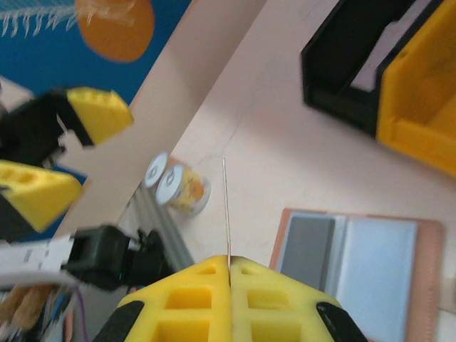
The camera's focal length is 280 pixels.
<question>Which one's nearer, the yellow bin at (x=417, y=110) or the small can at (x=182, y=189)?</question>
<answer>The yellow bin</answer>
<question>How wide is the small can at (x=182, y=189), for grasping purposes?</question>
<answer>3.7 inches</answer>
